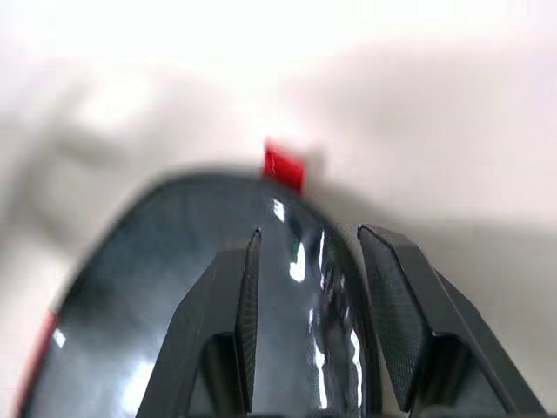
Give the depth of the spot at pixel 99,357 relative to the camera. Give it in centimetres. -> 18.2 cm.
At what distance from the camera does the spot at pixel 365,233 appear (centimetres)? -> 9.6 cm.
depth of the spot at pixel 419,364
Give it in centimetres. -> 6.4 cm.
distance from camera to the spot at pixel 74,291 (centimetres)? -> 18.7 cm.
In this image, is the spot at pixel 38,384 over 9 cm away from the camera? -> Yes.
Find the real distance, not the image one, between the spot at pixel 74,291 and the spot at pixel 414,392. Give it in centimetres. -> 18.3 cm.
